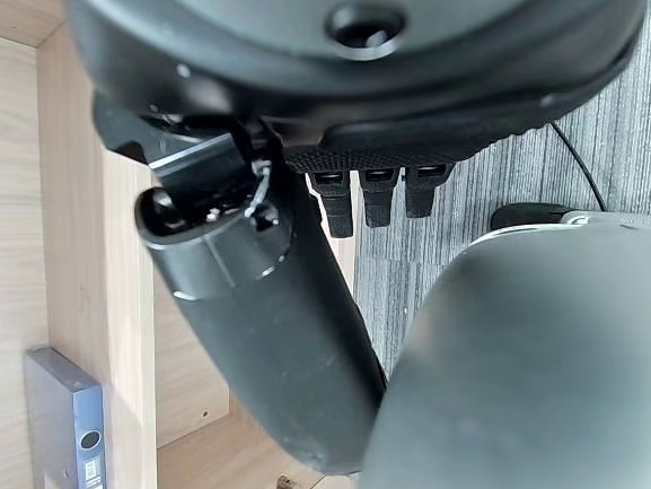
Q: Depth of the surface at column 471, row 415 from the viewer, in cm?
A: I'd estimate 7.4 cm.
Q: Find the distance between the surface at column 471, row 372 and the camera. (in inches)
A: Its depth is about 3.3 in.
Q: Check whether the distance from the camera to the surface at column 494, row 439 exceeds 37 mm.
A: yep
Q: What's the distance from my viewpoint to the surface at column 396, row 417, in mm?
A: 79 mm from the camera.
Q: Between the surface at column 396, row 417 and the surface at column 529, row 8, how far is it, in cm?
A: Straight line: 7.9 cm.
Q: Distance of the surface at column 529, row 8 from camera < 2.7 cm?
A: nope
